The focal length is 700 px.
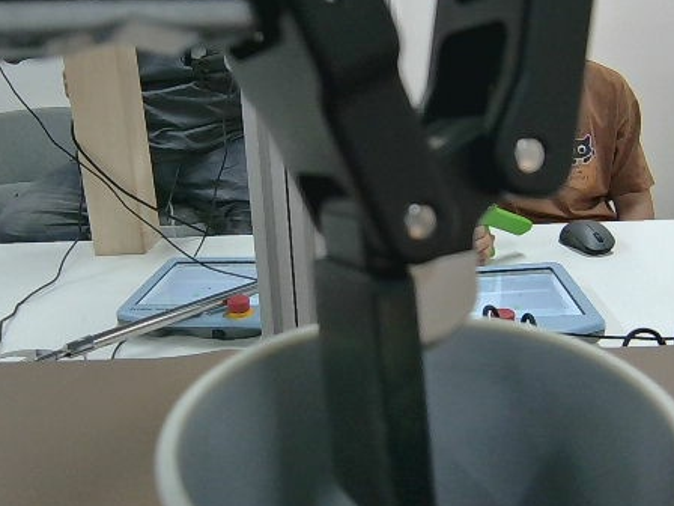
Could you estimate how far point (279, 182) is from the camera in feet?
1.823

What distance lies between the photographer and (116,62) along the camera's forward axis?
46.05 inches

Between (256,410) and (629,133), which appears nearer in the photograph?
(256,410)

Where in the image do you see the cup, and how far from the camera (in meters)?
(536,466), 0.144 meters

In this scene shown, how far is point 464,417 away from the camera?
5.89 inches

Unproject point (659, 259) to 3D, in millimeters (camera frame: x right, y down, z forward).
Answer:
(512, 11, 1090)

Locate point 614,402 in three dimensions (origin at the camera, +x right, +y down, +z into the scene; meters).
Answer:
(0.052, 0.028, 0.129)

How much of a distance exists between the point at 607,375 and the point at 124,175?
119.3 cm

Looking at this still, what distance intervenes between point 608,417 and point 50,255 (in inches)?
50.97

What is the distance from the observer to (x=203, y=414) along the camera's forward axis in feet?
0.398

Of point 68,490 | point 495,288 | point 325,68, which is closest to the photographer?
point 325,68

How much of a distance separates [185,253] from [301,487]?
114.4 centimetres

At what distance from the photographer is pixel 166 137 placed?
1.575 meters

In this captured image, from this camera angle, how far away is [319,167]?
110 millimetres

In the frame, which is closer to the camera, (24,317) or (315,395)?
(315,395)

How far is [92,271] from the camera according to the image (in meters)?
1.197

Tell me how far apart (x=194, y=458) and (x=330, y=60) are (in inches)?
2.66

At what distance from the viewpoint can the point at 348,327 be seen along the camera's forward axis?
117mm
